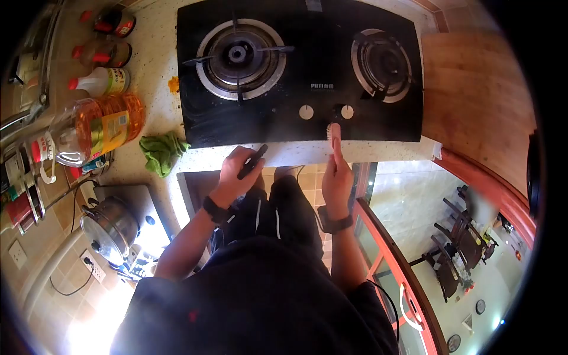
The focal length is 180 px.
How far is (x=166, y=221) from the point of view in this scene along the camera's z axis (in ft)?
1.93

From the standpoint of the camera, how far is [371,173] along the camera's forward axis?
1.31m

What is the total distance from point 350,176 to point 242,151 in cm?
24.9

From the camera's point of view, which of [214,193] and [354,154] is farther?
[354,154]

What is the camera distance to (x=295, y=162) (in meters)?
0.49

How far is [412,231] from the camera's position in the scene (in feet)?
5.32

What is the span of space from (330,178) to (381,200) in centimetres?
139.0

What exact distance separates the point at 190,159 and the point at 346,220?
444mm

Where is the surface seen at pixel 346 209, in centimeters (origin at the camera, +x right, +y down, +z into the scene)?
(18.8, 7.8, 38.4)

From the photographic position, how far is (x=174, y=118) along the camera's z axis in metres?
0.44

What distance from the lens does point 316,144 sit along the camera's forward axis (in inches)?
18.54

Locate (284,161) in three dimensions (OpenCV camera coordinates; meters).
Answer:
(0.052, -0.038, 0.490)

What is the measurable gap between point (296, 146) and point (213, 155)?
22.7 cm

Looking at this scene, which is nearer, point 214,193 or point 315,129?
point 214,193

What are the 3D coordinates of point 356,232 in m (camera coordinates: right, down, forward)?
(0.787, 0.484, 1.366)

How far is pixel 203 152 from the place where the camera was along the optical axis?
48.2cm

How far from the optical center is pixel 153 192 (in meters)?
0.54

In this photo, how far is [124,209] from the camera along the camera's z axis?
486 millimetres

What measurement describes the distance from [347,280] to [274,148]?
37.4 cm

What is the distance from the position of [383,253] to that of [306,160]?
3.110 ft
